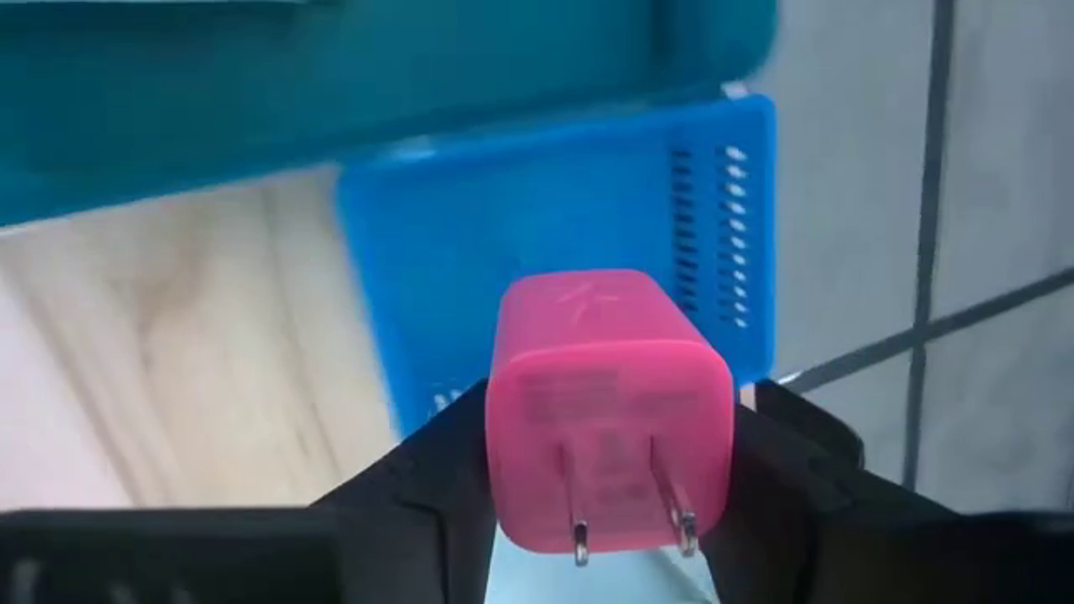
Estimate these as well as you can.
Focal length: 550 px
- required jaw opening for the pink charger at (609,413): 3.3 cm.
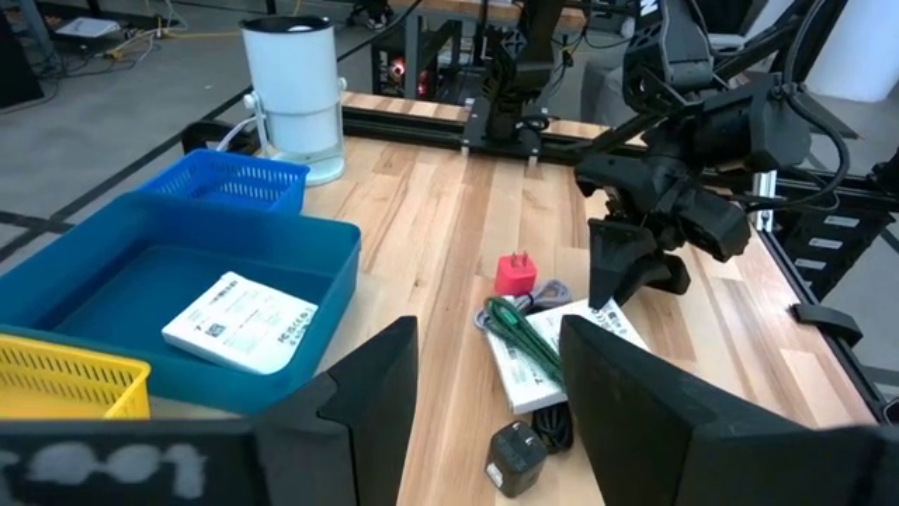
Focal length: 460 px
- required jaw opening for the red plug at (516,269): 3.9 cm.
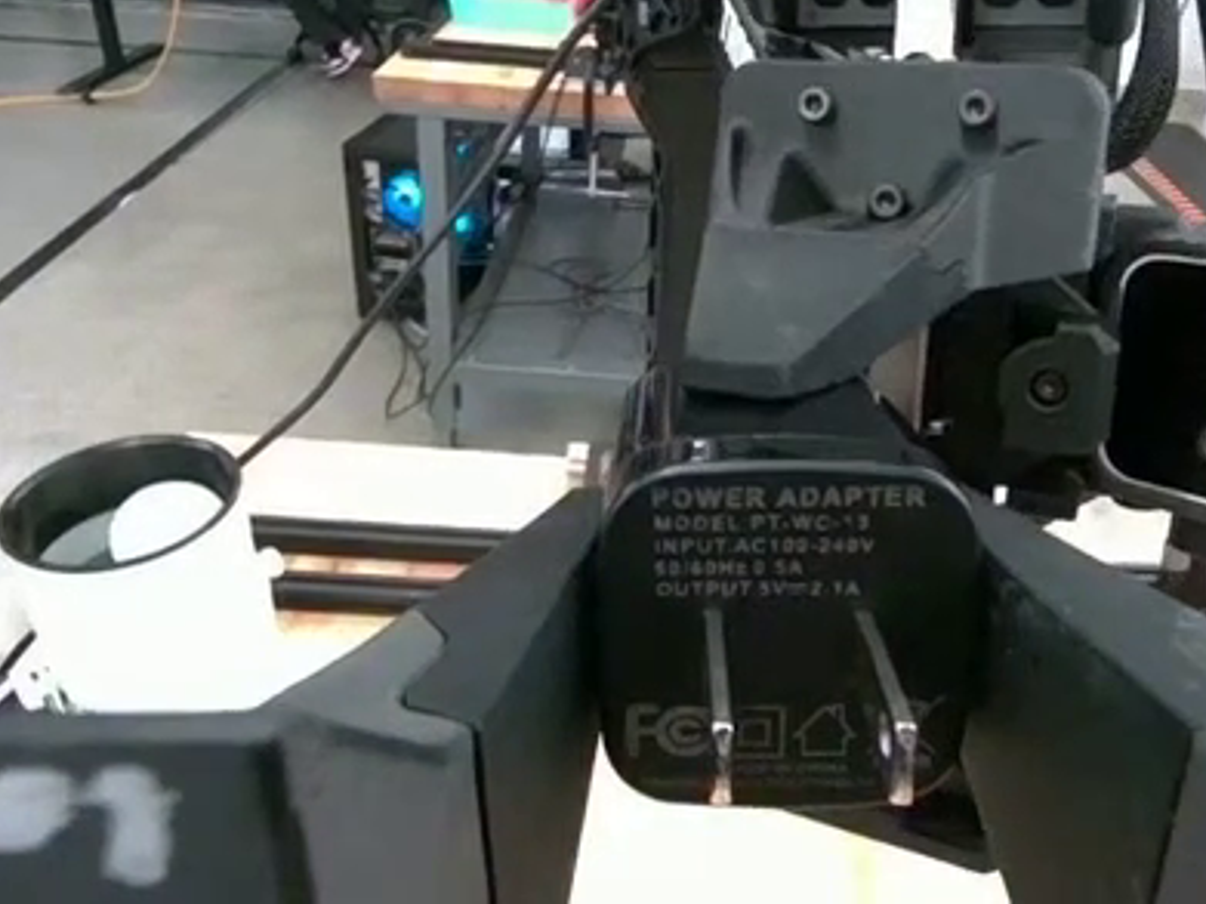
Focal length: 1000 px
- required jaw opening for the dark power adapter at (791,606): 3.3 cm.
